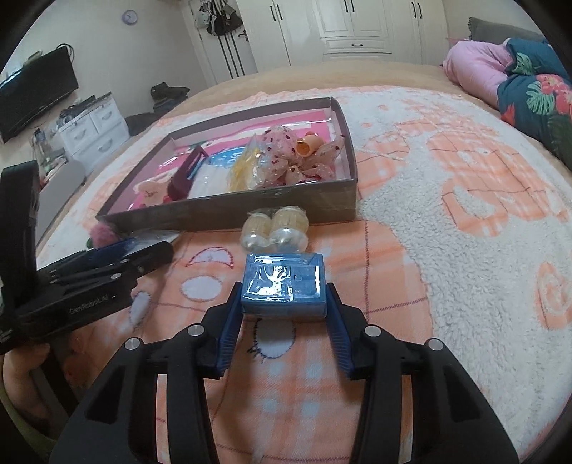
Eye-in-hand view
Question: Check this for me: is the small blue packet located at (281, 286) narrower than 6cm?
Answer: Yes

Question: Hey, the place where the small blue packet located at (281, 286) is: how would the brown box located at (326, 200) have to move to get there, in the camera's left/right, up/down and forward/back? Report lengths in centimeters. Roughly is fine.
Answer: Left by 3cm, down by 5cm and back by 5cm

